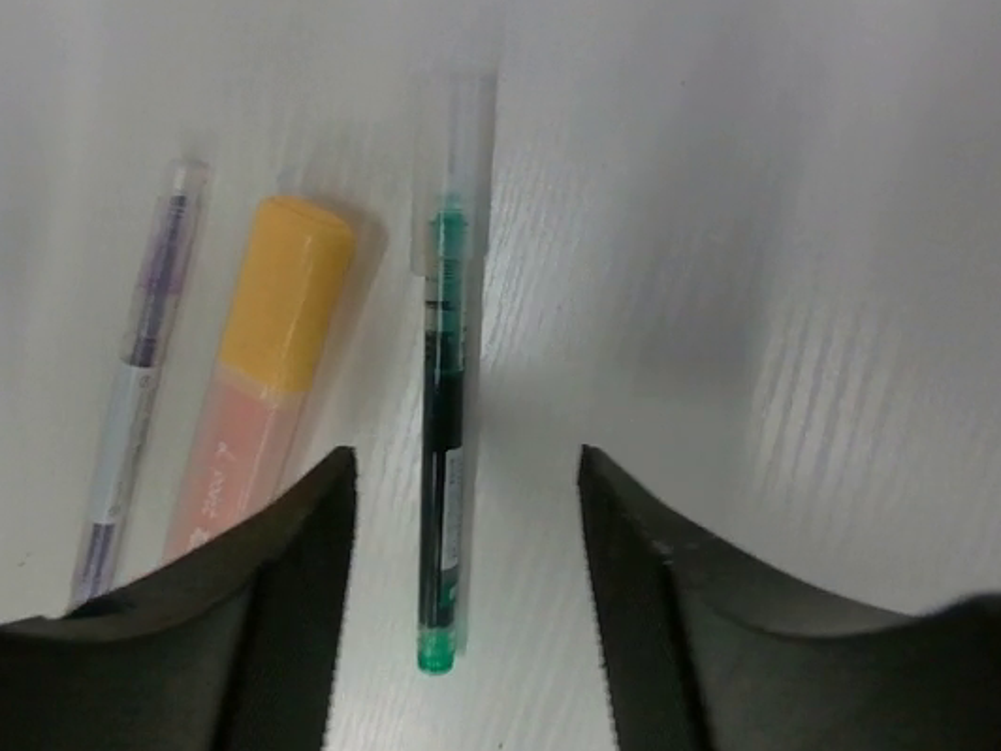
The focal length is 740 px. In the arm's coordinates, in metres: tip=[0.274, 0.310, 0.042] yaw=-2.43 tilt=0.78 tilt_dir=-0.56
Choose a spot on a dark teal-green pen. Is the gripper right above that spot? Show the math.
Dark teal-green pen: at (439, 456)
Where the gripper would land: (496, 438)
Gap right in the image ≈ -0.011 m
Gap up in the image ≈ -0.004 m
Image right, in the arm's axes = (cos(yaw), sin(yaw)) = (cos(-2.43), sin(-2.43)) = (-0.757, -0.653)
Image up, in the arm's axes = (-sin(yaw), cos(yaw)) = (0.653, -0.757)
Move = gap right × image right + gap up × image up = -0.011 × (-0.757, -0.653) + (-0.004) × (0.653, -0.757) = (0.006, 0.010) m
Goal = tip + move = (0.274, 0.310) + (0.006, 0.010) = (0.280, 0.320) m
Distance to move = √(0.006² + 0.010²) = 0.012 m
Lined up (within 0.02 m)? 0.012 < 0.02, so yes
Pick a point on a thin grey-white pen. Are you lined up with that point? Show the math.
Thin grey-white pen: at (130, 399)
Where the gripper would land: (496, 438)
Gap right in the image ≈ -0.098 m
Gap up in the image ≈ 0.005 m
Image right, in the arm's axes = (cos(yaw), sin(yaw)) = (cos(-2.43), sin(-2.43)) = (-0.757, -0.653)
Image up, in the arm's axes = (-sin(yaw), cos(yaw)) = (0.653, -0.757)
Move = gap right × image right + gap up × image up = -0.098 × (-0.757, -0.653) + 0.005 × (0.653, -0.757) = (0.077, 0.060) m
Goal = tip + move = (0.274, 0.310) + (0.077, 0.060) = (0.351, 0.370) m
Distance to move = √(0.077² + 0.060²) = 0.098 m
Lined up (within 0.02 m)? 0.098 ≥ 0.02, so no
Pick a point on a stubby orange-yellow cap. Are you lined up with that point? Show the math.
Stubby orange-yellow cap: at (294, 287)
Where the gripper would land: (496, 438)
Gap right in the image ≈ -0.041 m
Gap up in the image ≈ 0.035 m
Image right, in the arm's axes = (cos(yaw), sin(yaw)) = (cos(-2.43), sin(-2.43)) = (-0.757, -0.653)
Image up, in the arm's axes = (-sin(yaw), cos(yaw)) = (0.653, -0.757)
Move = gap right × image right + gap up × image up = -0.041 × (-0.757, -0.653) + 0.035 × (0.653, -0.757) = (0.054, 0.000) m
Goal = tip + move = (0.274, 0.310) + (0.054, 0.000) = (0.328, 0.310) m
Distance to move = √(0.054² + 0.000²) = 0.054 m
Lined up (within 0.02 m)? 0.054 ≥ 0.02, so no
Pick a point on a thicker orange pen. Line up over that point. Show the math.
Thicker orange pen: at (234, 456)
Where the gripper would land: (496, 438)
Gap right in the image ≈ -0.065 m
Gap up in the image ≈ -0.006 m
Image right, in the arm's axes = (cos(yaw), sin(yaw)) = (cos(-2.43), sin(-2.43)) = (-0.757, -0.653)
Image up, in the arm's axes = (-sin(yaw), cos(yaw)) = (0.653, -0.757)
Move = gap right × image right + gap up × image up = -0.065 × (-0.757, -0.653) + (-0.006) × (0.653, -0.757) = (0.045, 0.047) m
Goal = tip + move = (0.274, 0.310) + (0.045, 0.047) = (0.319, 0.357) m
Distance to move = √(0.045² + 0.047²) = 0.065 m
Lined up before the move (within 0.02 m)? 0.065 ≥ 0.02, so no
